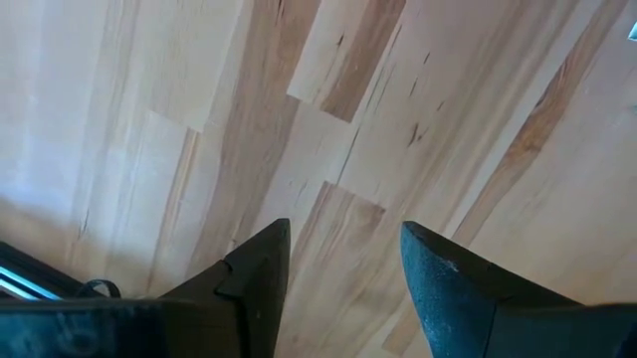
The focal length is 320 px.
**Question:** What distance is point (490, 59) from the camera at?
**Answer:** 0.171 m

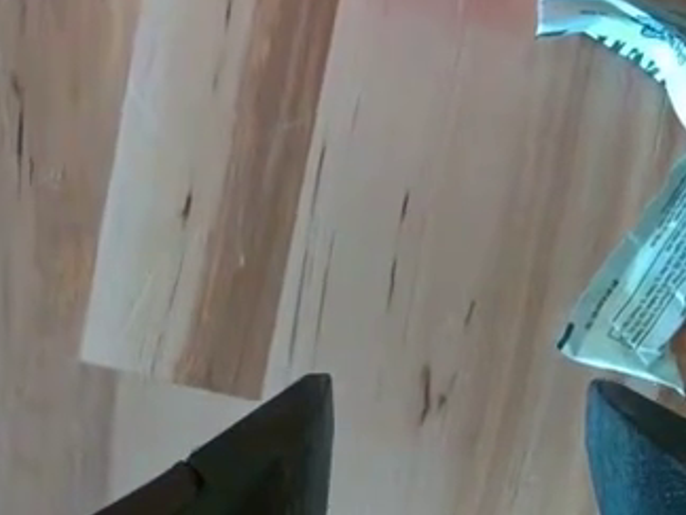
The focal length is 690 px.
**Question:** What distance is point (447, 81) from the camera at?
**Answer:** 0.151 m

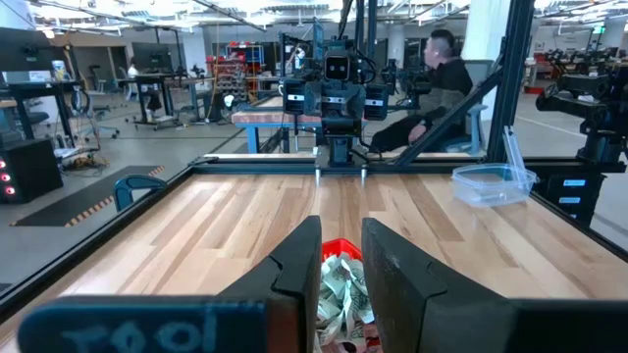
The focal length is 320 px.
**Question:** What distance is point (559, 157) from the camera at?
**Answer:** 0.752 m

